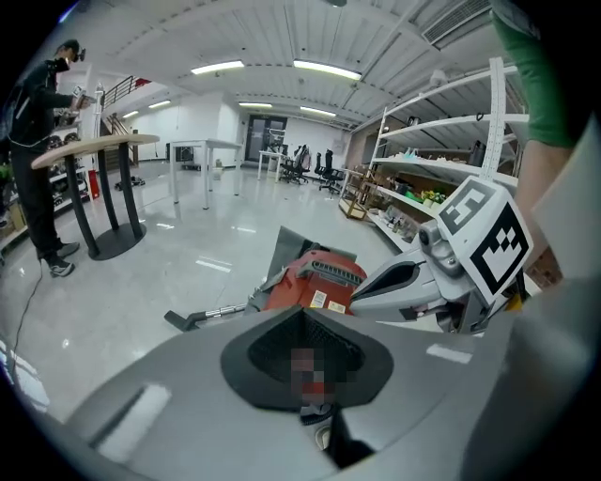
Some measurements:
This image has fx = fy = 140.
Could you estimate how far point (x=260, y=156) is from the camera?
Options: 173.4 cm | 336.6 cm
336.6 cm

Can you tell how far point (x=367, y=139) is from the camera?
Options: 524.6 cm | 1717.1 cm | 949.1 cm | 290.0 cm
290.0 cm

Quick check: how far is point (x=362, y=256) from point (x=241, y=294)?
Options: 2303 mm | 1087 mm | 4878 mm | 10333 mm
1087 mm

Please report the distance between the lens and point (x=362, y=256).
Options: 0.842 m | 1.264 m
1.264 m

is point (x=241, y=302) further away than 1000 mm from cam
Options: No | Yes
No

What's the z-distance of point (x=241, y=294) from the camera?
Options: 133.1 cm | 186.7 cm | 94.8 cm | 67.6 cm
67.6 cm

